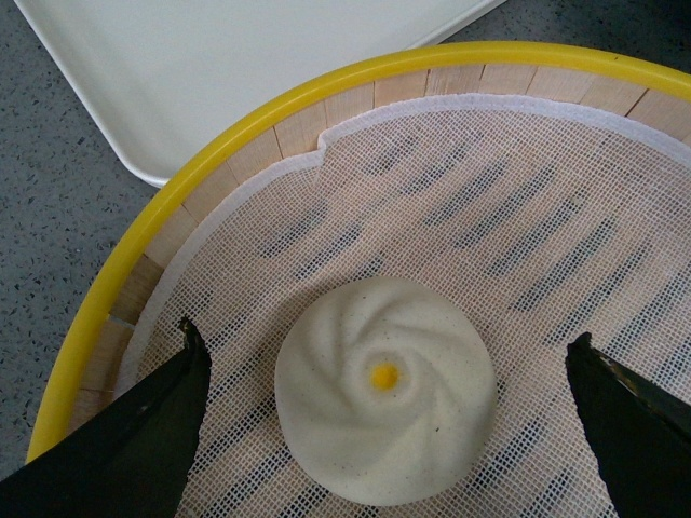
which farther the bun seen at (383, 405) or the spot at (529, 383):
the spot at (529, 383)
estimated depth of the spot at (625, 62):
12.4 cm
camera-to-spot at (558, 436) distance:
12.0 cm
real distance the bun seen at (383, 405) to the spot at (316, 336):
2.3 cm
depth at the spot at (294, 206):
13.6 cm
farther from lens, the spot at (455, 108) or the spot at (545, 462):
the spot at (455, 108)
